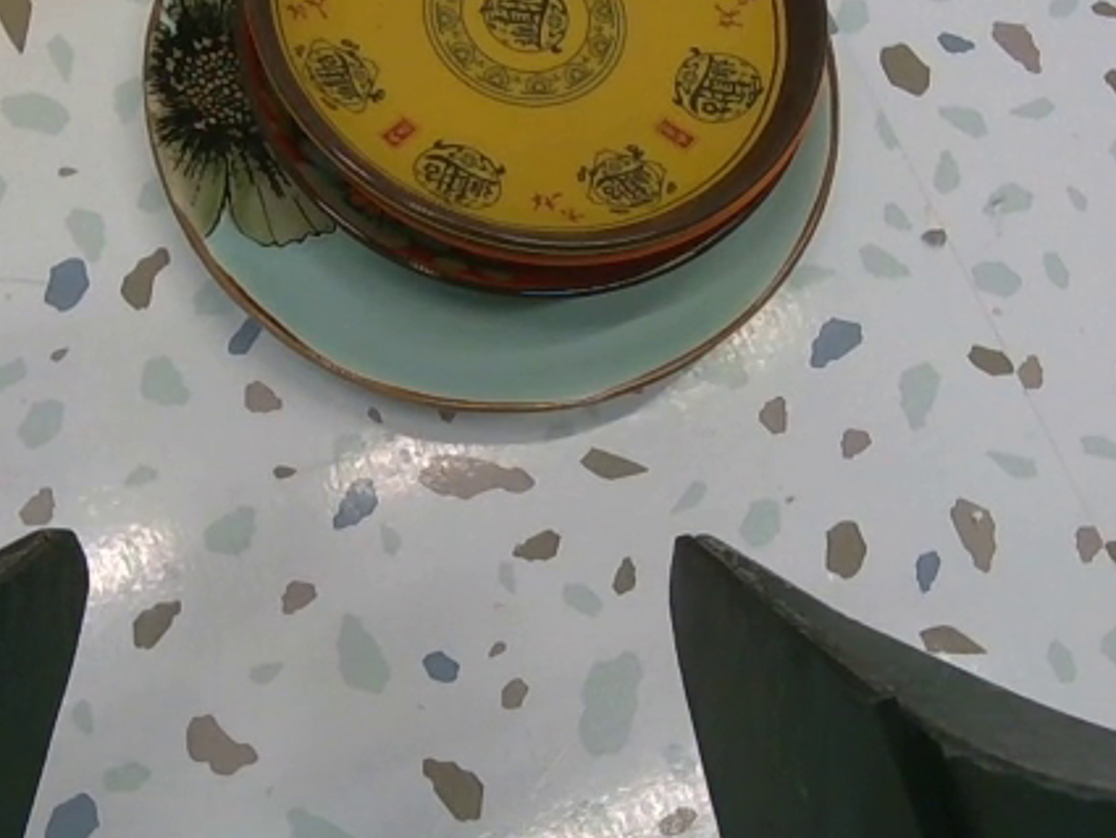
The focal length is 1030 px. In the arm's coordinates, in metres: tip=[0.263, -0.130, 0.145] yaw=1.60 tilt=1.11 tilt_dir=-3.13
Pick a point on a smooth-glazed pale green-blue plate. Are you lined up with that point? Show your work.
Smooth-glazed pale green-blue plate: at (442, 342)
Where the gripper would land if it went straight down: (378, 610)
Error right in the picture ≈ 0.016 m
Error up in the picture ≈ 0.069 m
Picture right, in the arm's axes = (cos(yaw), sin(yaw)) = (cos(1.60), sin(1.60)) = (-0.029, 1.000)
Picture up, in the arm's axes = (-sin(yaw), cos(yaw)) = (-1.000, -0.029)
Move = error right * picture right + error up * picture up = 0.016 * (-0.029, 1.000) + 0.069 * (-1.000, -0.029) = (-0.069, 0.014) m
Target = tip + move = (0.263, -0.130) + (-0.069, 0.014) = (0.194, -0.116) m
Distance to move = sqrt((-0.069)^2 + 0.014^2) = 0.070 m
Lined up (within 0.02 m)? 0.070 >= 0.02, so no
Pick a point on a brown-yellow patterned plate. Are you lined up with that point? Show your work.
Brown-yellow patterned plate: at (521, 1)
Where the gripper would land if it went straight down: (378, 610)
Error right in the picture ≈ 0.037 m
Error up in the picture ≈ 0.156 m
Picture right, in the arm's axes = (cos(yaw), sin(yaw)) = (cos(1.60), sin(1.60)) = (-0.029, 1.000)
Picture up, in the arm's axes = (-sin(yaw), cos(yaw)) = (-1.000, -0.029)
Move = error right * picture right + error up * picture up = 0.037 * (-0.029, 1.000) + 0.156 * (-1.000, -0.029) = (-0.157, 0.032) m
Target = tip + move = (0.263, -0.130) + (-0.157, 0.032) = (0.106, -0.098) m
Distance to move = sqrt((-0.157)^2 + 0.032^2) = 0.160 m
Lined up (within 0.02 m)? 0.160 >= 0.02, so no
